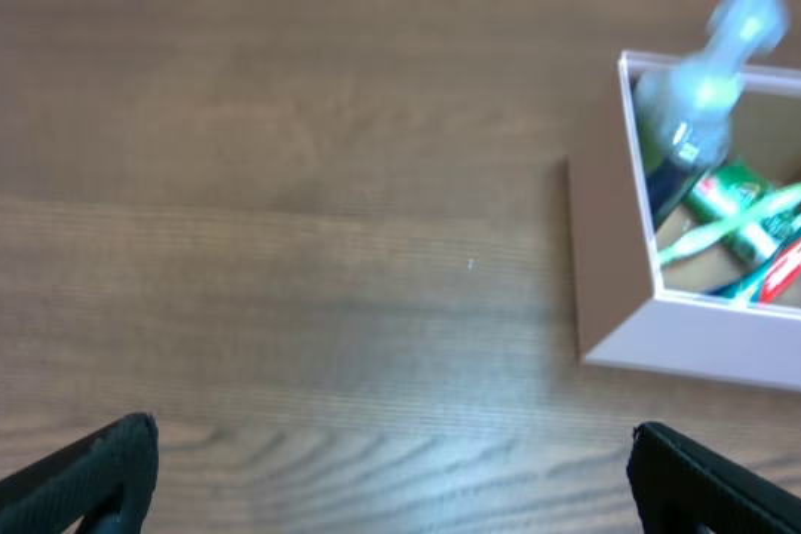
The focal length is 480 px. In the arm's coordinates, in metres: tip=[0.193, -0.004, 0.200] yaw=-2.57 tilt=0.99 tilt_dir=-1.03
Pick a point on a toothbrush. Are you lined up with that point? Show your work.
Toothbrush: at (779, 200)
Where the gripper would land if lowered vertically: (374, 510)
Offset right in the picture ~ 0.294 m
Offset up in the picture ~ 0.207 m
Picture right, in the arm's axes = (cos(yaw), sin(yaw)) = (cos(-2.57), sin(-2.57)) = (-0.841, -0.541)
Picture up, in the arm's axes = (-sin(yaw), cos(yaw)) = (0.541, -0.841)
Move = offset right * picture right + offset up * picture up = 0.294 * (-0.841, -0.541) + 0.207 * (0.541, -0.841) = (-0.135, -0.333) m
Target = tip + move = (0.193, -0.004) + (-0.135, -0.333) = (0.058, -0.337) m
Length of the move = sqrt((-0.135)**2 + (-0.333)**2) = 0.359 m
Lined up (within 0.02 m)? 0.359 >= 0.02, so no
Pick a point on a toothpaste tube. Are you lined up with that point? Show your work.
Toothpaste tube: at (760, 287)
Where the gripper would land if lowered vertically: (374, 510)
Offset right in the picture ~ 0.261 m
Offset up in the picture ~ 0.139 m
Picture right, in the arm's axes = (cos(yaw), sin(yaw)) = (cos(-2.57), sin(-2.57)) = (-0.841, -0.541)
Picture up, in the arm's axes = (-sin(yaw), cos(yaw)) = (0.541, -0.841)
Move = offset right * picture right + offset up * picture up = 0.261 * (-0.841, -0.541) + 0.139 * (0.541, -0.841) = (-0.144, -0.258) m
Target = tip + move = (0.193, -0.004) + (-0.144, -0.258) = (0.049, -0.262) m
Length of the move = sqrt((-0.144)**2 + (-0.258)**2) = 0.295 m
Lined up (within 0.02 m)? 0.295 >= 0.02, so no
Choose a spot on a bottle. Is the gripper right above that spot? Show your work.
Bottle: at (687, 95)
Where the gripper would land if lowered vertically: (374, 510)
Offset right in the picture ~ 0.171 m
Offset up in the picture ~ 0.209 m
Picture right, in the arm's axes = (cos(yaw), sin(yaw)) = (cos(-2.57), sin(-2.57)) = (-0.841, -0.541)
Picture up, in the arm's axes = (-sin(yaw), cos(yaw)) = (0.541, -0.841)
Move = offset right * picture right + offset up * picture up = 0.171 * (-0.841, -0.541) + 0.209 * (0.541, -0.841) = (-0.031, -0.268) m
Target = tip + move = (0.193, -0.004) + (-0.031, -0.268) = (0.162, -0.272) m
Length of the move = sqrt((-0.031)**2 + (-0.268)**2) = 0.270 m
Lined up (within 0.02 m)? 0.270 >= 0.02, so no
